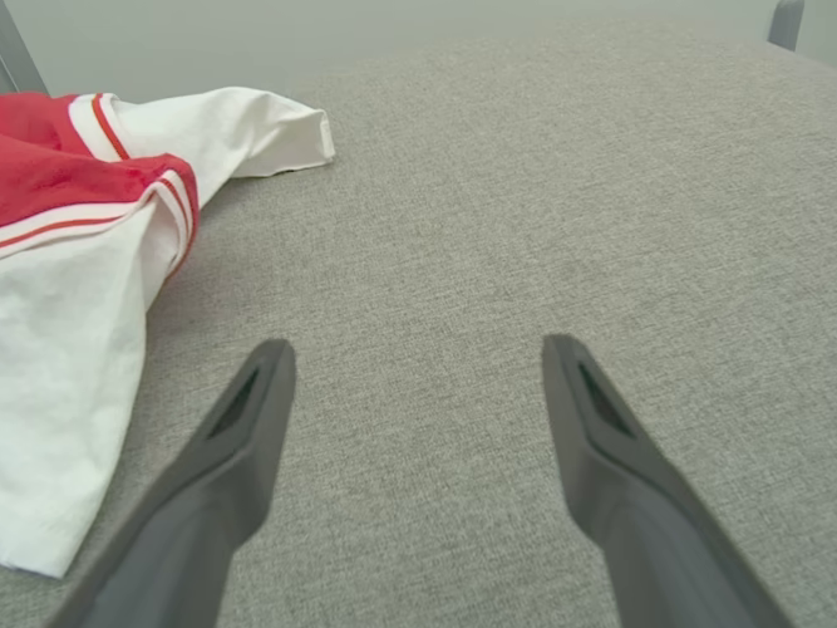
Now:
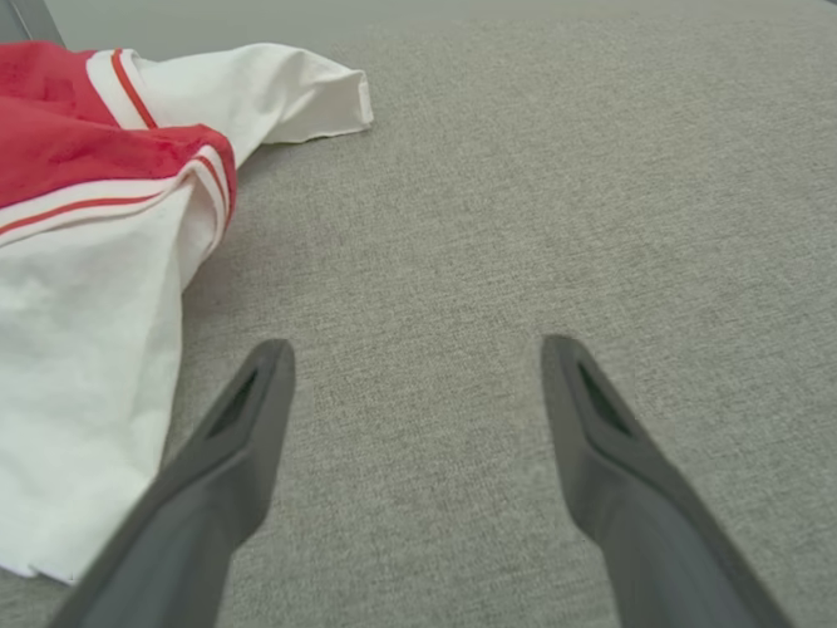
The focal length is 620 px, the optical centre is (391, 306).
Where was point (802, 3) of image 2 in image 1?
[733, 40]
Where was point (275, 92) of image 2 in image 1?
[243, 130]
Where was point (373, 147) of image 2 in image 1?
[334, 179]
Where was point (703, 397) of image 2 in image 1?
[622, 392]
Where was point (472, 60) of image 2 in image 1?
[428, 98]
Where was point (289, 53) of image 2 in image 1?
[255, 95]
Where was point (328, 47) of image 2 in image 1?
[294, 88]
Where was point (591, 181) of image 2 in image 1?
[531, 205]
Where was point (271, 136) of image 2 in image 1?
[240, 170]
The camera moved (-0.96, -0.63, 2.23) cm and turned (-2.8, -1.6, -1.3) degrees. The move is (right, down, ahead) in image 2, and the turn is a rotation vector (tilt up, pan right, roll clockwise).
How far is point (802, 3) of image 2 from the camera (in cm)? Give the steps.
Match in image 1: (733, 40)
Lens distortion: too large to triangulate
Estimated depth: about 37.2 cm
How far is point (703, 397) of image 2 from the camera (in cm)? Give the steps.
Match in image 1: (622, 392)
Lens distortion: small
With the camera's turn undone = (622, 392) rotated by (2.8, 1.6, 1.3) degrees = (639, 367)
Disparity in x = 639 - 703 = -64 px
Pixels from centre = 639 - 391 = 248 px
Depth = (focal length * move right - pixels from centre * move ahead) / disparity = (620 * (-0.96) - 248 * 2.23) / (-64) = (-595.2 - 553.04) / (-64) = -1148.24 / (-64) = 17.9 cm
